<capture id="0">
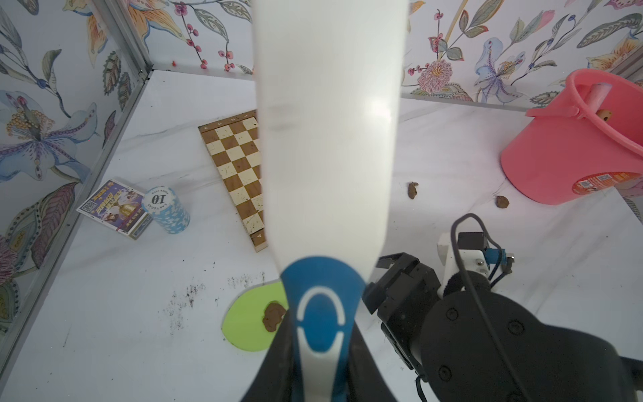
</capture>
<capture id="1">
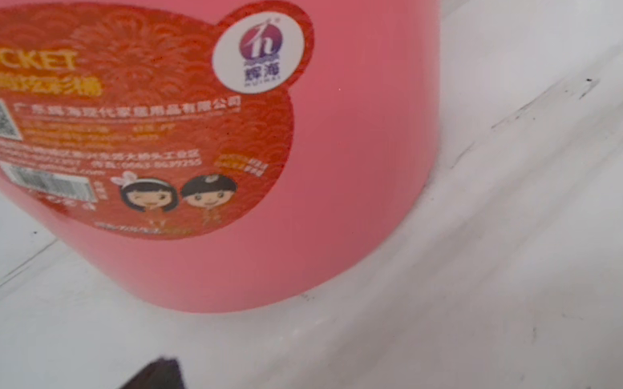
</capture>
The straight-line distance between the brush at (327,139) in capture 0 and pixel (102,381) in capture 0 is 387 mm.
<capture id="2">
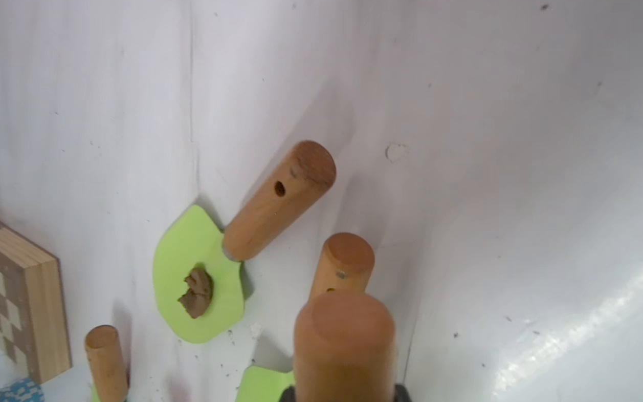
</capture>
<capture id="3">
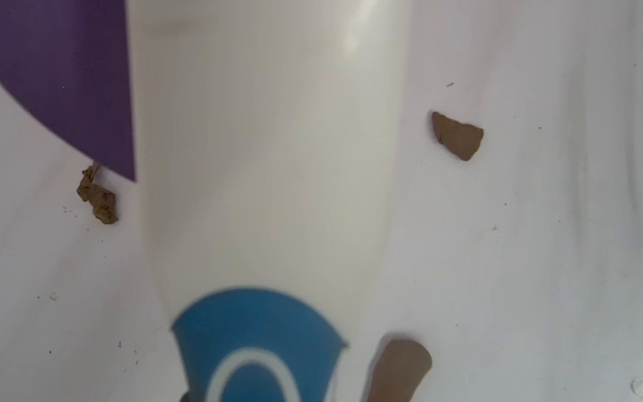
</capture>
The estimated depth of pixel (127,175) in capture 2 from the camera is 262 mm.
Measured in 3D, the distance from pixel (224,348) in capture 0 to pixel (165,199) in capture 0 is 197 mm.
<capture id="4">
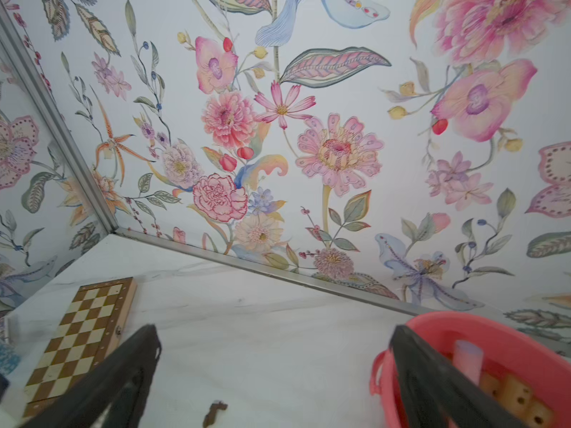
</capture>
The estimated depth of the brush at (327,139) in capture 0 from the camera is 50 mm.
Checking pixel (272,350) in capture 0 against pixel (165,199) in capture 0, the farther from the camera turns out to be pixel (165,199) in capture 0.
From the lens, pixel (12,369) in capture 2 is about 484 mm away.
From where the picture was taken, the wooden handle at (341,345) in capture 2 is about 67 mm away.
